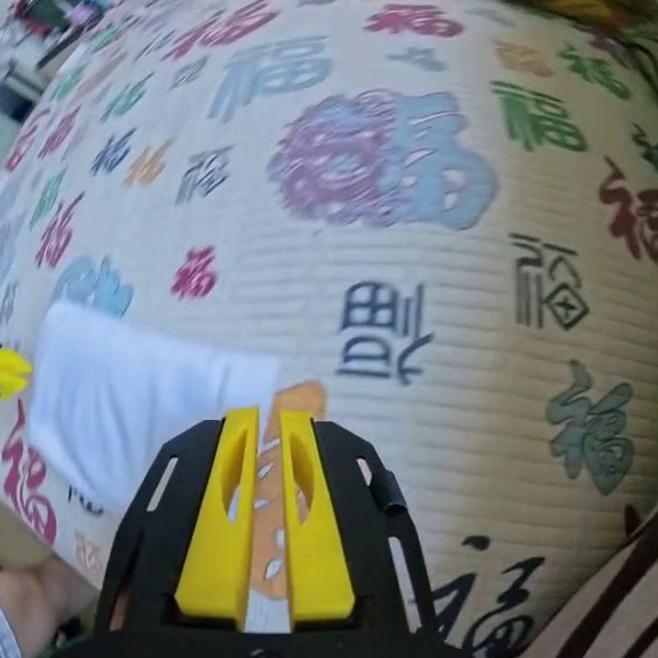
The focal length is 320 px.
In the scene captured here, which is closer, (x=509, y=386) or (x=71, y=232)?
(x=509, y=386)

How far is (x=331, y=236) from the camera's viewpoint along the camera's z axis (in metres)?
0.25

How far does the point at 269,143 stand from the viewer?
29.3cm

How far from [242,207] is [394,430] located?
223mm

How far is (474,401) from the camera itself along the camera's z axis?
0.20 meters

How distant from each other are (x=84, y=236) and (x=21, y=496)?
0.38 m

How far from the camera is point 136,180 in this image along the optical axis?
330mm

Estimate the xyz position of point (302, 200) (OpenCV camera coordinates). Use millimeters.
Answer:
(-19, -107, 265)

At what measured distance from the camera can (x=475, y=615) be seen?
154 mm

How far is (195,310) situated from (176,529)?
0.743 ft

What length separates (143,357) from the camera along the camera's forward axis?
0.24 meters

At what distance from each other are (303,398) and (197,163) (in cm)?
27.1

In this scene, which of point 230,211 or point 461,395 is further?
point 230,211

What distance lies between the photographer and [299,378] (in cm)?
22.6

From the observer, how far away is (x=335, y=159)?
271mm

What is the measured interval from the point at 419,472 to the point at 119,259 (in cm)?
34.9

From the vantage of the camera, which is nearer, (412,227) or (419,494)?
(419,494)

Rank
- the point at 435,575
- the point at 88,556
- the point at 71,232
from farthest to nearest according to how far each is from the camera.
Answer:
1. the point at 71,232
2. the point at 88,556
3. the point at 435,575

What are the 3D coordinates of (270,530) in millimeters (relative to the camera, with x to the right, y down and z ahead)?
(-39, 143, 196)

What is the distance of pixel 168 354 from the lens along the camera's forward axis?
24.1 centimetres

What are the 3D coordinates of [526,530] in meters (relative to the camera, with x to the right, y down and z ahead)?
(0.141, 0.122, 0.168)

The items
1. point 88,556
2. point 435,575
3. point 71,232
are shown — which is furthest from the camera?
point 71,232

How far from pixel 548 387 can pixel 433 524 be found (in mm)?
123
